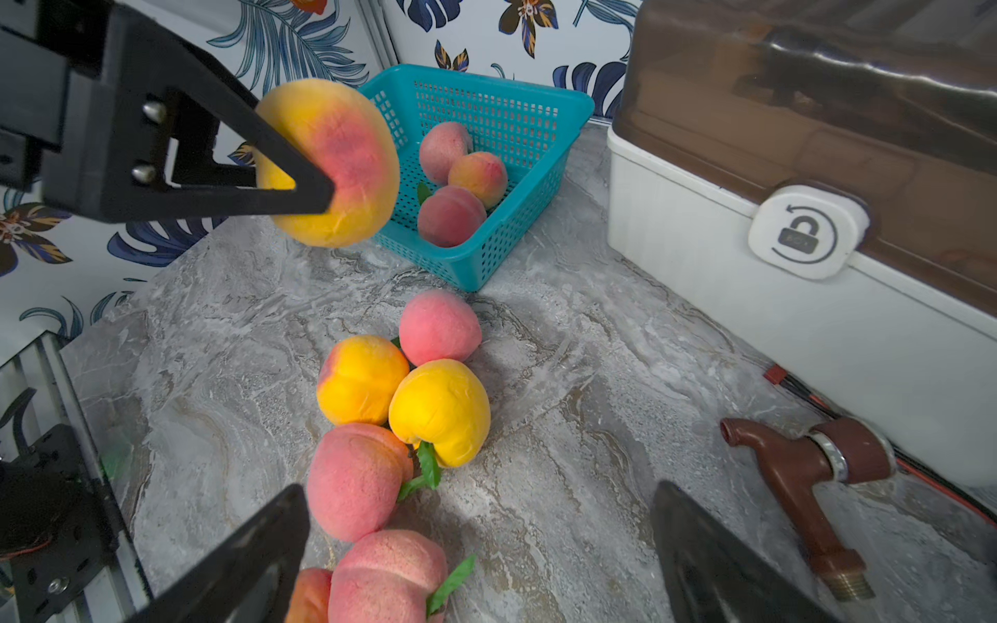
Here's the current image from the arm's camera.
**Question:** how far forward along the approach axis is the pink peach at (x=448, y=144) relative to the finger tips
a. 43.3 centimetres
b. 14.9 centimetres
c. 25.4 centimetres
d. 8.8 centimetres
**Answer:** a

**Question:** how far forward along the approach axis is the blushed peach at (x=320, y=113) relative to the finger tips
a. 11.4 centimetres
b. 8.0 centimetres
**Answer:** a

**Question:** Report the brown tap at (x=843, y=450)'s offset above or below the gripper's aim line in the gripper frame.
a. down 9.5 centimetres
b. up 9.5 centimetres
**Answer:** a

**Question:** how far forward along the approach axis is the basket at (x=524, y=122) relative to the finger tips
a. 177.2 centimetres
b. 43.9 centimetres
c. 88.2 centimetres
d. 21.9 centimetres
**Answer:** b

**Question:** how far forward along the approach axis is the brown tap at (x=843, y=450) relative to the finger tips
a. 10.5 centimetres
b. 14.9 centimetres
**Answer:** a

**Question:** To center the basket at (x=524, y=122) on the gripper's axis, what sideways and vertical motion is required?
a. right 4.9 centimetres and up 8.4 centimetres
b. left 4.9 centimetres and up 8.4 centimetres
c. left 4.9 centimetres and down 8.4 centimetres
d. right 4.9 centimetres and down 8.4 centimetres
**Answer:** a

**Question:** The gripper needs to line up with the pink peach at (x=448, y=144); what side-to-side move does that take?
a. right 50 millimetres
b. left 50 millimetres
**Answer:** b

